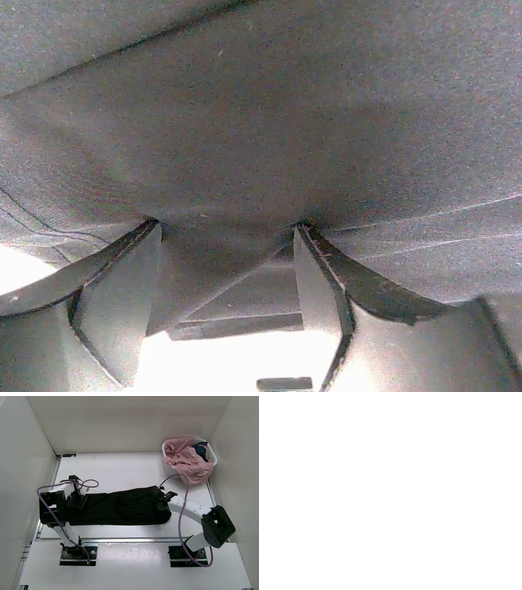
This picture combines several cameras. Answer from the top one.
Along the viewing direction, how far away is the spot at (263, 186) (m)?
Depth: 0.124 m.
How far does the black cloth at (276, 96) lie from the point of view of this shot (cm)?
Close to 9.8 cm.
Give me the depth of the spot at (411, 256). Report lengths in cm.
15.8 cm.
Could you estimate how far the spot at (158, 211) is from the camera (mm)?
That's 134 mm.
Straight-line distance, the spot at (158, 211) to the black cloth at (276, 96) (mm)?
It comes to 62 mm.
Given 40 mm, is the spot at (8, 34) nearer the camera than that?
No.
